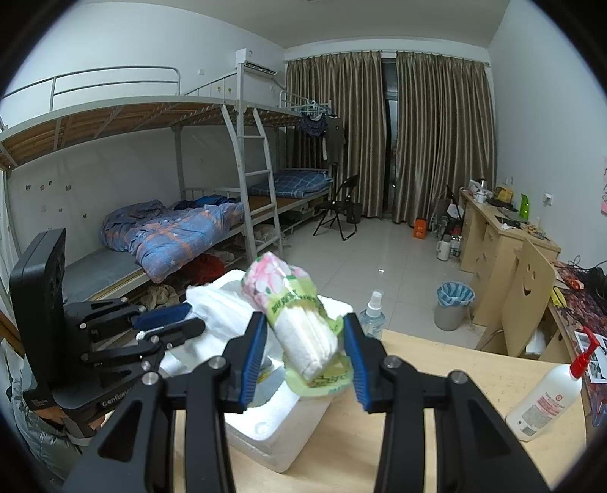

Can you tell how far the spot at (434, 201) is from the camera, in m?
2.87
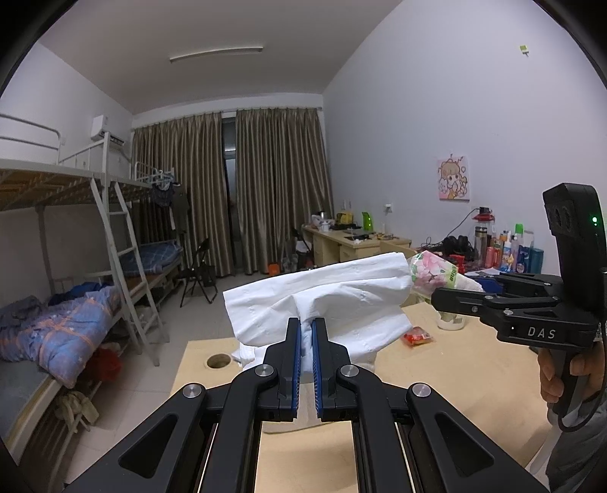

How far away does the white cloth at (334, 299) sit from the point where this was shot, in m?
0.12
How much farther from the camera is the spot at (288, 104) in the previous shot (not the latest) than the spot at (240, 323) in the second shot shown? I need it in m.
3.14
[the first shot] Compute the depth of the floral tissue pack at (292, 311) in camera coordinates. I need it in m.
0.10
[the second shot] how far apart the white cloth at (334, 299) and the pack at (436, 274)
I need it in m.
0.10
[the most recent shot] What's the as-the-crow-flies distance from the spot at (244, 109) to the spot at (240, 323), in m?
4.05
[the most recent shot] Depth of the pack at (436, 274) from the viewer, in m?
0.16
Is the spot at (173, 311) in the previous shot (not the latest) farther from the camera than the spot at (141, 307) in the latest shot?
No.
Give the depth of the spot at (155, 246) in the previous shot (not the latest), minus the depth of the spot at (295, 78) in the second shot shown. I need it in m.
-1.65
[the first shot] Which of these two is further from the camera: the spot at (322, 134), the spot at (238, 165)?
spot at (322, 134)
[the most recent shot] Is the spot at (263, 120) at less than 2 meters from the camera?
No.
